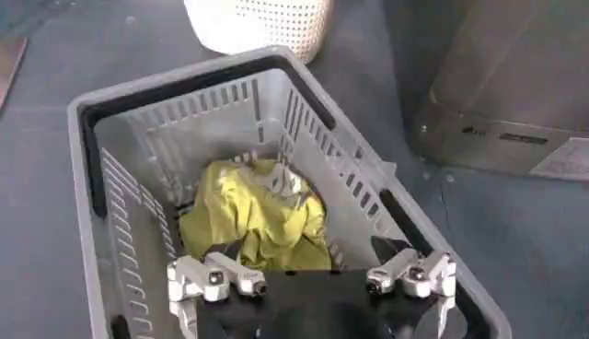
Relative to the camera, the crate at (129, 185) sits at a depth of 39.8 cm.
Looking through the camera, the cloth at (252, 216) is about 42.0 cm away.
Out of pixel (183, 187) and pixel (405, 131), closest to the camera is pixel (183, 187).
